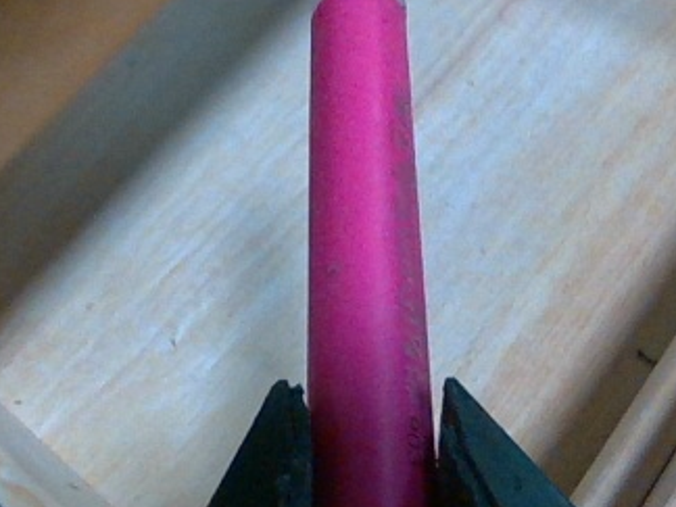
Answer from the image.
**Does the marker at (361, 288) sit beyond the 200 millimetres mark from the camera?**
No.

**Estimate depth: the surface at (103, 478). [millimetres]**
275 millimetres.

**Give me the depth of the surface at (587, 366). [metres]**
0.27 metres.

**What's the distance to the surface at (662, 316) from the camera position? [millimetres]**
280 millimetres.

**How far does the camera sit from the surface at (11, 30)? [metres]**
0.19 metres.

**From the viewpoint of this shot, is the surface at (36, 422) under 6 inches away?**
No.

